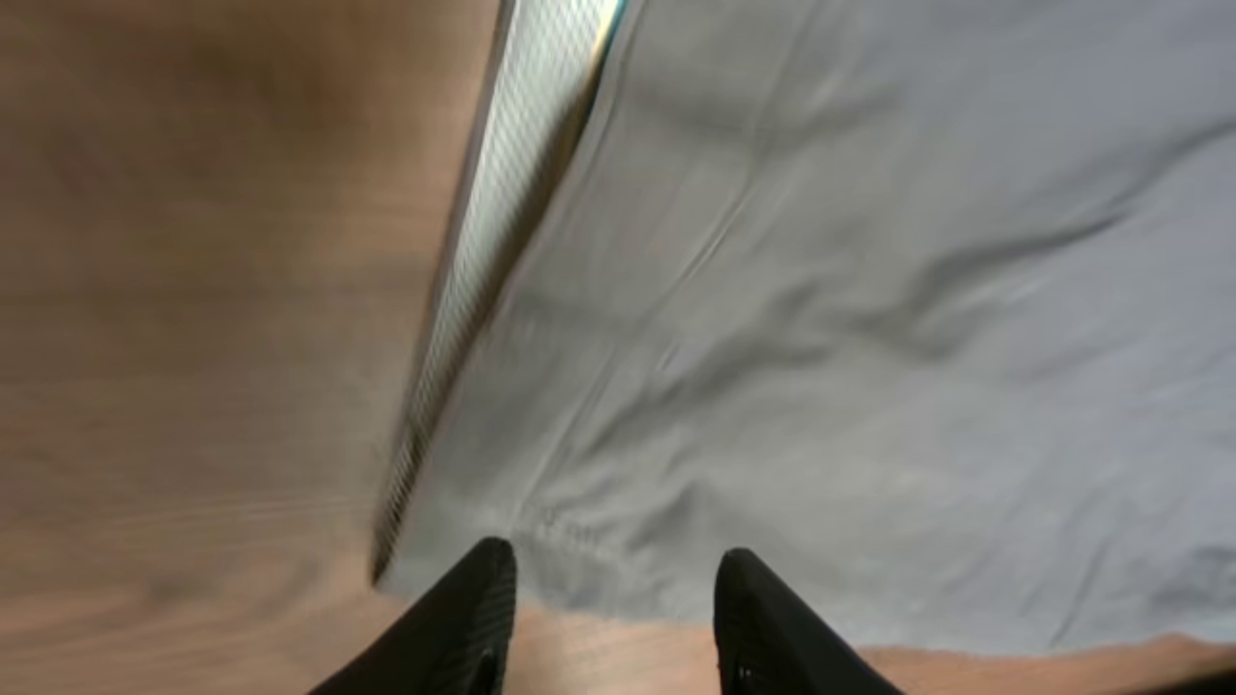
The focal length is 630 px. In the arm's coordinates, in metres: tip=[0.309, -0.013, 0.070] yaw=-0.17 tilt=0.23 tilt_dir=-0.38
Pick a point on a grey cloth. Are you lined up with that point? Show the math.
Grey cloth: pixel (856, 348)
Where the gripper would land: (549, 333)
Gap right in the picture ~ 0.092 m
Gap up in the picture ~ -0.016 m
Picture right, in the arm's axes = (cos(yaw), sin(yaw)) = (cos(-0.17), sin(-0.17)) = (0.986, -0.169)
Picture up, in the arm's axes = (-sin(yaw), cos(yaw)) = (0.169, 0.986)
Move = gap right * picture right + gap up * picture up = 0.092 * (0.986, -0.169) + (-0.016) * (0.169, 0.986) = (0.088, -0.031) m
Target = tip + move = (0.309, -0.013) + (0.088, -0.031) = (0.397, -0.044) m
Length of the move = sqrt(0.088**2 + (-0.031)**2) = 0.093 m
Lined up (within 0.02 m)? 0.093 >= 0.02, so no
